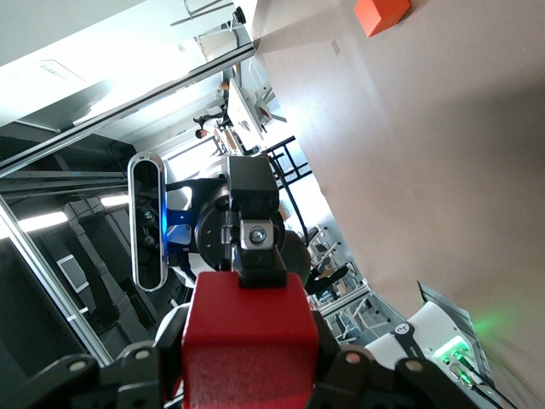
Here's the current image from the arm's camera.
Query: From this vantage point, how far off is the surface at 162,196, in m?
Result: 0.238
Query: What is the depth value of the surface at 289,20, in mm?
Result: 877
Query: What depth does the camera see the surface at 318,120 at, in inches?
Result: 41.2
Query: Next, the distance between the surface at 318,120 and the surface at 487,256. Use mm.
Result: 644
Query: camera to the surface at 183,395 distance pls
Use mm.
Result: 124
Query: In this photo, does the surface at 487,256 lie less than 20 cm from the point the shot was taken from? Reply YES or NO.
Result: NO.
